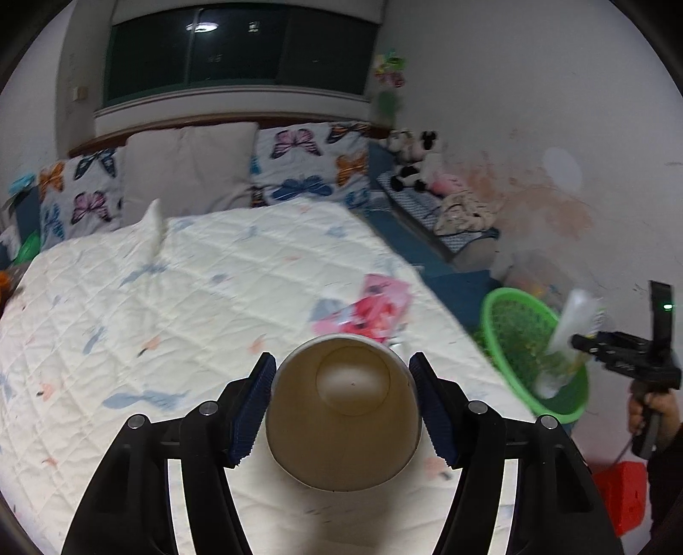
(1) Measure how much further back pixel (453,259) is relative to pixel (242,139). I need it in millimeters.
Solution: The camera's distance to pixel (453,259) is greater than its distance to pixel (242,139) by 147 mm.
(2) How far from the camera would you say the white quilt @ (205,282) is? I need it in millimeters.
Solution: The estimated depth of the white quilt @ (205,282) from the camera is 313 mm.
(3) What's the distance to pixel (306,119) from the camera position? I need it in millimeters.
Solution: The estimated depth of pixel (306,119) from the camera is 1184 mm.
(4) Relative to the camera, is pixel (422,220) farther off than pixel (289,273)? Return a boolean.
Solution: true
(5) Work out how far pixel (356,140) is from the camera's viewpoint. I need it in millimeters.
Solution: The depth at pixel (356,140) is 1077 mm.
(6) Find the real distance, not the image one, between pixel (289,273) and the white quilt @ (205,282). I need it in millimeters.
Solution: The distance from pixel (289,273) to the white quilt @ (205,282) is 116 mm.
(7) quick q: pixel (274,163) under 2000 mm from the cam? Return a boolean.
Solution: true
